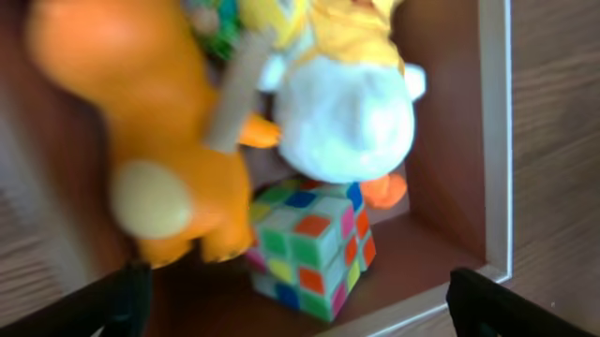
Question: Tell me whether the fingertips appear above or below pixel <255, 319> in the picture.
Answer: Above

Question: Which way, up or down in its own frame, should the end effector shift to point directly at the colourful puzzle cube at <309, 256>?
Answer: Down

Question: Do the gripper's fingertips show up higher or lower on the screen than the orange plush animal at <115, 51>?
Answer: Lower

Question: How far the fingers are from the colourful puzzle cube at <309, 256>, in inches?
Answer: 2.2 in

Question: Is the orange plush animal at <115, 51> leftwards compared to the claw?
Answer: Yes

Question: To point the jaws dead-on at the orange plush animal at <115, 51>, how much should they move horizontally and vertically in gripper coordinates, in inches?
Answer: 2.9 in to the left, 2.4 in up

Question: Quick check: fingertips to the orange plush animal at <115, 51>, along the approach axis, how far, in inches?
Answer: 2.2 in

